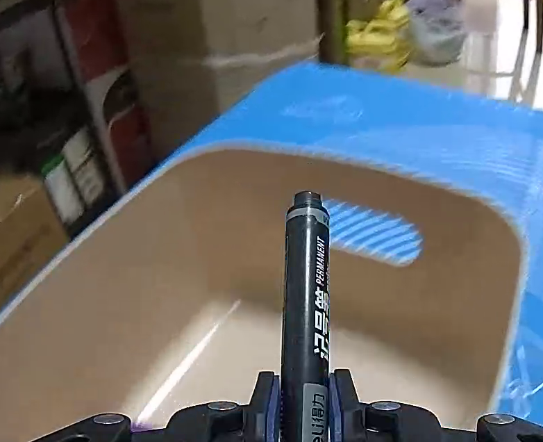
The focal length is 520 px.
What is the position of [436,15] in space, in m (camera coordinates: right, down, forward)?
(0.553, -0.718, 1.630)

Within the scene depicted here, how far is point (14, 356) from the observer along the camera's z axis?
0.736 feet

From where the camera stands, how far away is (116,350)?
0.946 feet

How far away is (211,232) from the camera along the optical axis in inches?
13.06

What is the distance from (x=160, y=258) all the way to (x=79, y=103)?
921 millimetres

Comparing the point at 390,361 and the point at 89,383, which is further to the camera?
the point at 390,361

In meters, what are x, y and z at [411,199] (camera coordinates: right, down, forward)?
(0.073, -0.012, 0.266)

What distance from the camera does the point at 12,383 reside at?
0.224 meters

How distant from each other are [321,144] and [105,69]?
774 mm

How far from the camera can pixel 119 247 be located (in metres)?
0.277

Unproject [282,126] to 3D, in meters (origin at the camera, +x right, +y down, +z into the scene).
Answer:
(0.012, -0.102, 0.554)

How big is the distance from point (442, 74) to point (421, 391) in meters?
1.559

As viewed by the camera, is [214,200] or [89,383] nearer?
[89,383]

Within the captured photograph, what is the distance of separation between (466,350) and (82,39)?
1032 mm

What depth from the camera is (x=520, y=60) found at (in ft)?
5.704

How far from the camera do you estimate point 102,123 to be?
1155mm

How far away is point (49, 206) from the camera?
1020 millimetres

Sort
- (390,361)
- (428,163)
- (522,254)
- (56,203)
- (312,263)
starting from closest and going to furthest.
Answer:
(312,263) < (522,254) < (390,361) < (428,163) < (56,203)

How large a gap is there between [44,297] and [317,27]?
1144 millimetres

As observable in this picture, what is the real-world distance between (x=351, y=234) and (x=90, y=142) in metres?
0.912

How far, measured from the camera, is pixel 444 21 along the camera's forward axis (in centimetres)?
162.7

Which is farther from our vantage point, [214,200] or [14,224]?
[14,224]

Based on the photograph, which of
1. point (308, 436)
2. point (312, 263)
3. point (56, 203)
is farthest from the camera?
point (56, 203)
